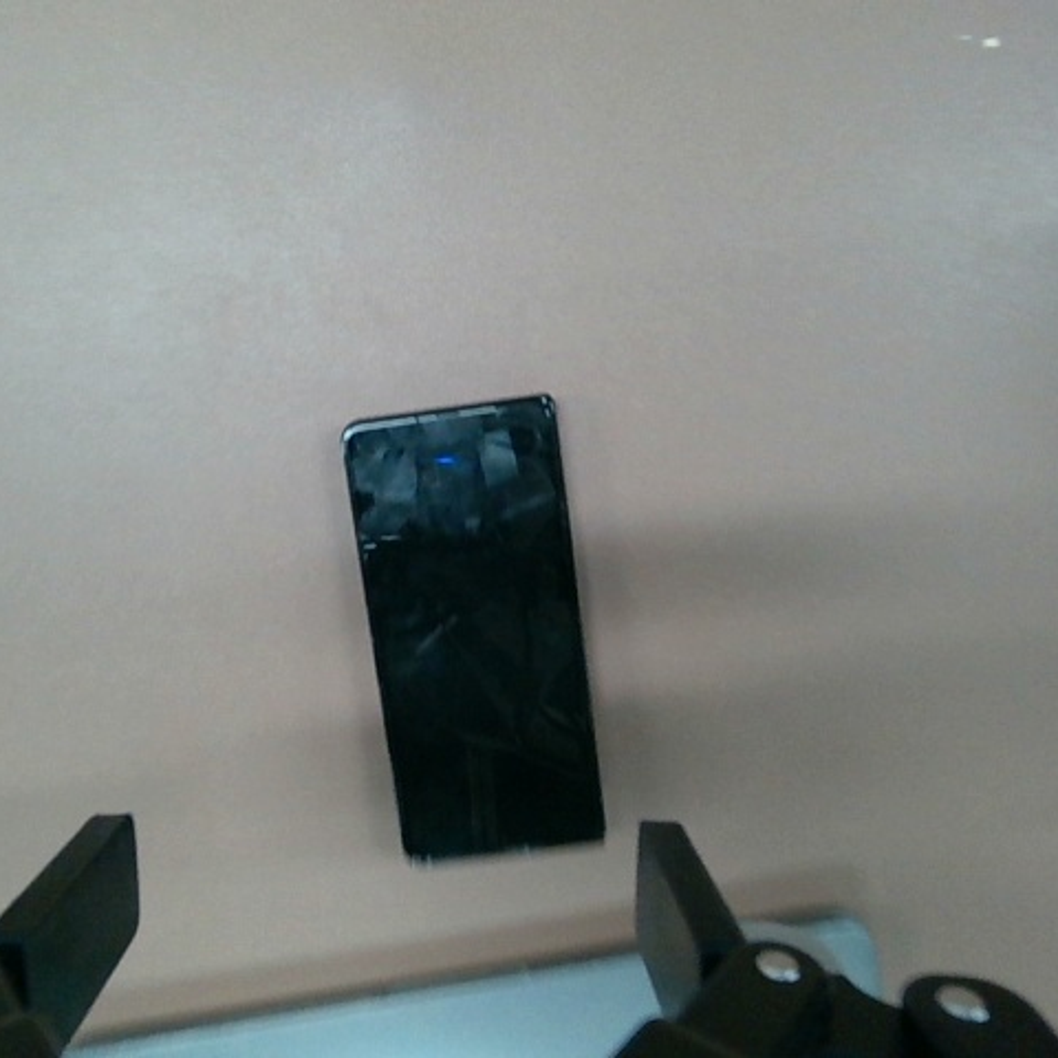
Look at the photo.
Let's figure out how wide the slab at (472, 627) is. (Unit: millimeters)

It measures about 70 mm.

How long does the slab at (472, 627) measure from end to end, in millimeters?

That's around 153 mm.

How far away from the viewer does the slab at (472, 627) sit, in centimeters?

It's 28 cm away.

